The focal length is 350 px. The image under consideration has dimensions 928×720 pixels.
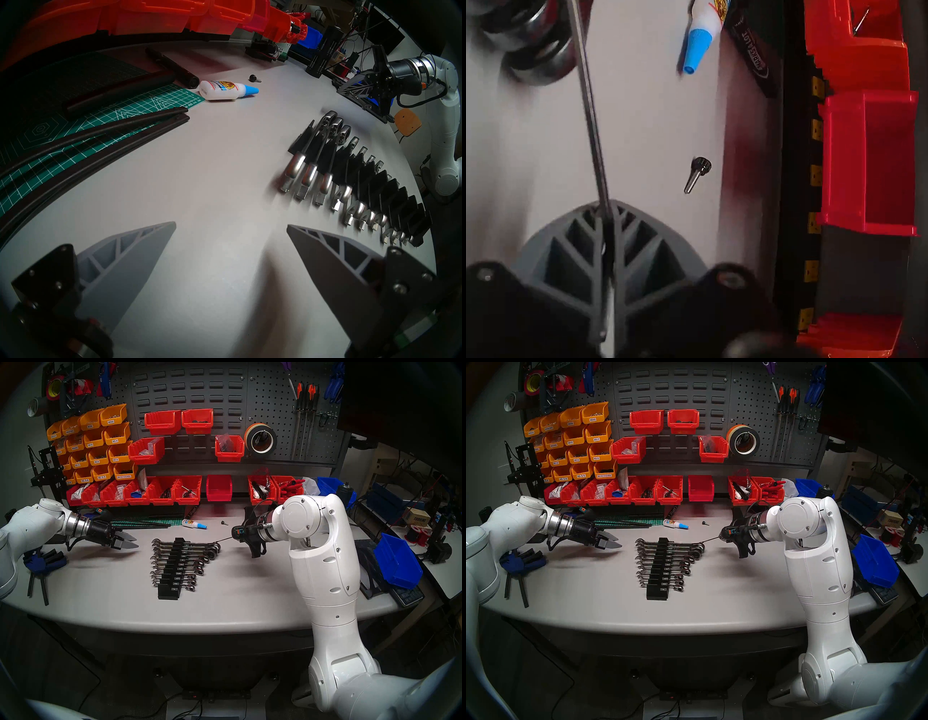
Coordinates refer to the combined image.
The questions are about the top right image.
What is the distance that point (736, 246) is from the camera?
15.28 inches

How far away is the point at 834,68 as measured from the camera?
30.1 cm

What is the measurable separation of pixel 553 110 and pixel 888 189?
13.00 inches

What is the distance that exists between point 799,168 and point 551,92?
0.422 metres

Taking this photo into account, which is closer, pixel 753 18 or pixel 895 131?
pixel 895 131

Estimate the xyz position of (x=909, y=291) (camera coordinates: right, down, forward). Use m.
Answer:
(0.228, 0.122, 0.389)

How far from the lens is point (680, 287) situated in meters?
0.082

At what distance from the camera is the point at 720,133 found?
340mm

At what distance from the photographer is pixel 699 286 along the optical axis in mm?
80

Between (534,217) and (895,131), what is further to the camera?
(895,131)

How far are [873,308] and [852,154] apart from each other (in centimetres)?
19.2

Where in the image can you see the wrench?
(585,68)

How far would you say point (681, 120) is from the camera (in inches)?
10.80

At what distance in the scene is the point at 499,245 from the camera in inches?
5.52

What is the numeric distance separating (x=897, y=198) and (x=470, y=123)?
1.221 ft

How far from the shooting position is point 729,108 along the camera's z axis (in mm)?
360

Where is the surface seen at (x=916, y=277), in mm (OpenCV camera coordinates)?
(236, 107, 389)

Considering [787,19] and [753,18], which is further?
[787,19]
